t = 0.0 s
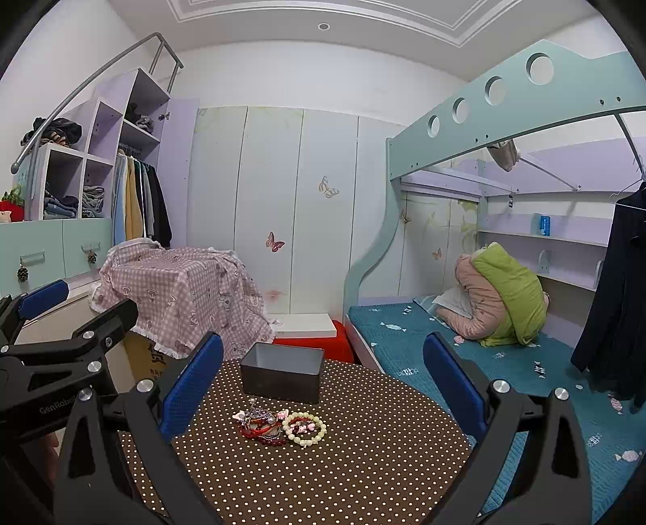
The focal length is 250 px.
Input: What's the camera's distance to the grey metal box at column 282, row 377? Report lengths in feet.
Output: The grey metal box at column 282, row 377 sits about 1.3 feet away.
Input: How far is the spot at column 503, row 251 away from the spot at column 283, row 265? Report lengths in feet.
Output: My estimate is 4.7 feet.
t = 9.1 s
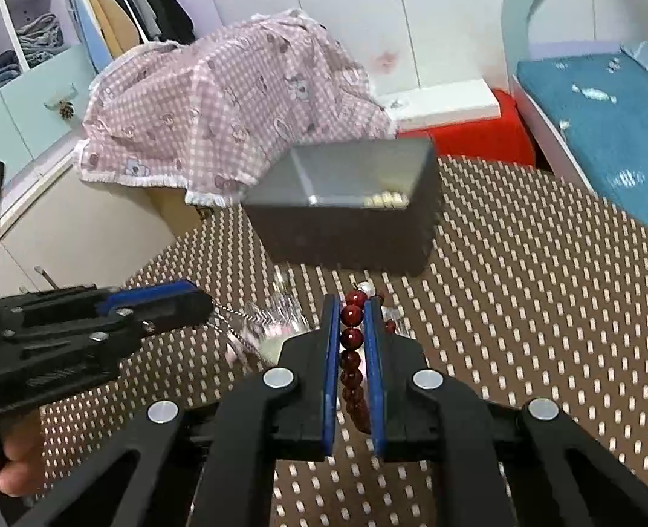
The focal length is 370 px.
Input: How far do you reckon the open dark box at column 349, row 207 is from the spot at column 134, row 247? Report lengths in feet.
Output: About 3.4 feet.
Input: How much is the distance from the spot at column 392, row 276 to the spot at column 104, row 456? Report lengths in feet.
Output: Around 0.8 feet, point to point.
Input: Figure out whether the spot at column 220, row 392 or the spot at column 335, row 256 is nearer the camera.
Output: The closer one is the spot at column 220, row 392.
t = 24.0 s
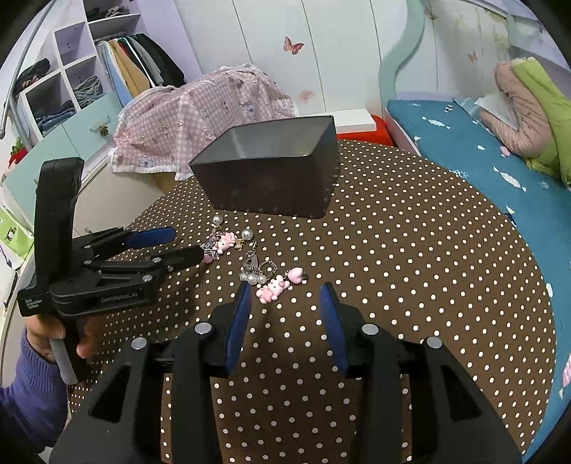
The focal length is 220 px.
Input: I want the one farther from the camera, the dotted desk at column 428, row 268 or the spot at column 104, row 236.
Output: The spot at column 104, row 236 is more distant.
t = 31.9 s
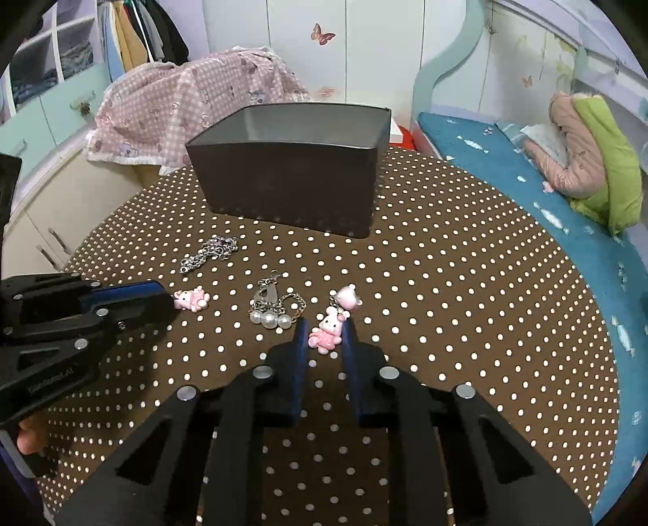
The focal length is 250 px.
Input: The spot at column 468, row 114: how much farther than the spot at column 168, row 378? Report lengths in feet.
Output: Roughly 3.2 feet farther from the camera.
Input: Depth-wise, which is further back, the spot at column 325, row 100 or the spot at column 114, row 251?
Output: the spot at column 325, row 100
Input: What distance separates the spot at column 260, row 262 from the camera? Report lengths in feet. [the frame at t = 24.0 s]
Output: I'd say 0.6 feet.
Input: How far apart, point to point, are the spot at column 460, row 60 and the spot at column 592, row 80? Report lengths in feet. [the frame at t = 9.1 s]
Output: My estimate is 1.8 feet.
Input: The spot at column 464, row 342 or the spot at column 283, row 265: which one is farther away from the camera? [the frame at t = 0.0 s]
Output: The spot at column 283, row 265, it's more distant.
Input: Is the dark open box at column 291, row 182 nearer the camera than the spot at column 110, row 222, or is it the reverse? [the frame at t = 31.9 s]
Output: Looks like the dark open box at column 291, row 182.
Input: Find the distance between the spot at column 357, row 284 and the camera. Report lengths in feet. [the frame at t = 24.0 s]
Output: 0.5 feet or so.
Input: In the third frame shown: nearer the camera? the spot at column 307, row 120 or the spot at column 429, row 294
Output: Looks like the spot at column 429, row 294.
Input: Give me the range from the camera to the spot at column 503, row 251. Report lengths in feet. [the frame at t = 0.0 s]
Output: Its depth is about 4.0 feet.
